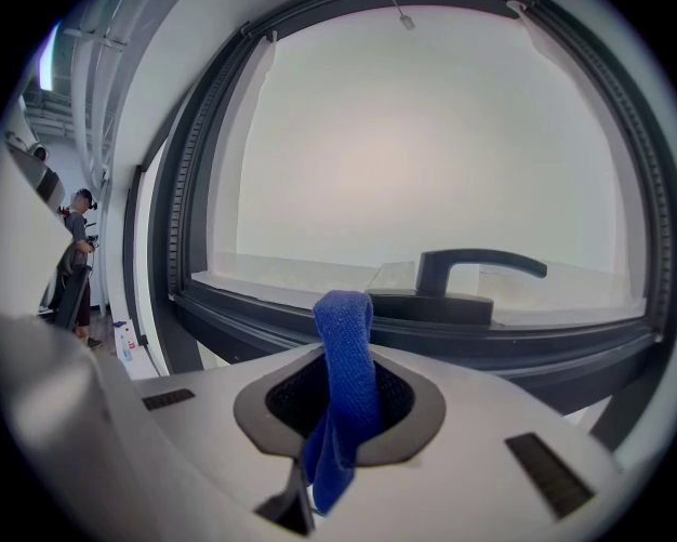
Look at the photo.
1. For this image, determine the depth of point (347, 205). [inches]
7.2 inches
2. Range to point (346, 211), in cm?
18.5 centimeters
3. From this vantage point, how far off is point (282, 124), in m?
0.210 meters
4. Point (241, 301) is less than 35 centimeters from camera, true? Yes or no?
Yes
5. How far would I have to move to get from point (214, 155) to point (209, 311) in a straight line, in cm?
31.3 centimeters
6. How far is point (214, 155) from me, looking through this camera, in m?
0.249 meters
